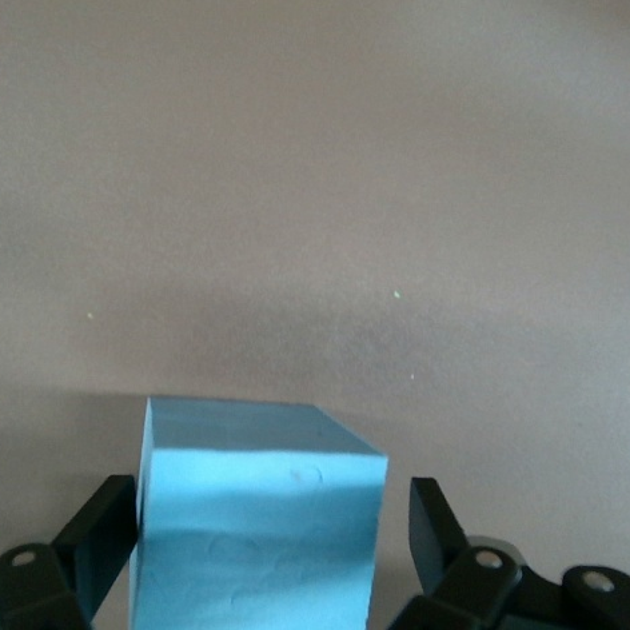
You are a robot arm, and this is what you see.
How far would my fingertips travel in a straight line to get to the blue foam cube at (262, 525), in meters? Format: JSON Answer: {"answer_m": 0.039}
